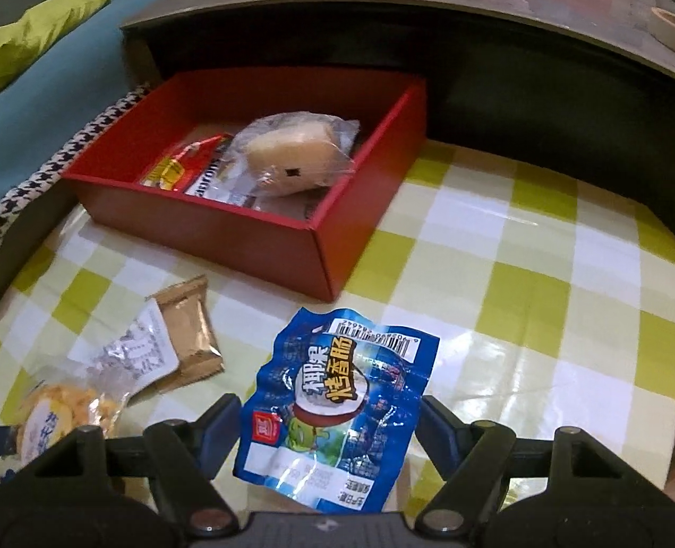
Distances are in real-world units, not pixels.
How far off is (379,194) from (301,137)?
74 millimetres

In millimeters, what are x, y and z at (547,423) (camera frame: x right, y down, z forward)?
(119, 81, 188)

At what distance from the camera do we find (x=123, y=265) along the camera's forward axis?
1.029ft

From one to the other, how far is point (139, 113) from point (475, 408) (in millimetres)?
418

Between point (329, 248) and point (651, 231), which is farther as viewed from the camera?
point (651, 231)

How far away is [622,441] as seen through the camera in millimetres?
169

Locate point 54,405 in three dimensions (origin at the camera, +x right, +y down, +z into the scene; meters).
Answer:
(-0.153, 0.068, 0.165)

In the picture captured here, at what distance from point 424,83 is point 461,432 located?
0.278m

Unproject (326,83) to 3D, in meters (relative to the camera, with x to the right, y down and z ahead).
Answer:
(-0.009, -0.177, 0.335)

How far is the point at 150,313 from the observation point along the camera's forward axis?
0.856 ft

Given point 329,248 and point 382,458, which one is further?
point 329,248

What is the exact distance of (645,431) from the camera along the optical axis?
0.168 m

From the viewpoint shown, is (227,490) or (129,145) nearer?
(227,490)

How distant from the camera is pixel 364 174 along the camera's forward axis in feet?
0.774

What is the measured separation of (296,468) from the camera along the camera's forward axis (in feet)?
0.402

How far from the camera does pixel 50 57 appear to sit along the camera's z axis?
1.086 ft

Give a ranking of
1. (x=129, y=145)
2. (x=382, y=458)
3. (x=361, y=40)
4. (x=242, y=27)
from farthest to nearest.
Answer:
(x=129, y=145)
(x=242, y=27)
(x=361, y=40)
(x=382, y=458)

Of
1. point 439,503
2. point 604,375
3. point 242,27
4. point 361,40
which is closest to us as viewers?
point 439,503

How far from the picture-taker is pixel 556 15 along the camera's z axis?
0.656 feet

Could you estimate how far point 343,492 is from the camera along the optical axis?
4.58 inches

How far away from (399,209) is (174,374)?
7.91 inches

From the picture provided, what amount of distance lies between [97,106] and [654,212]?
0.569 metres

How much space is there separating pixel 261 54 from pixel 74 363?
327 millimetres
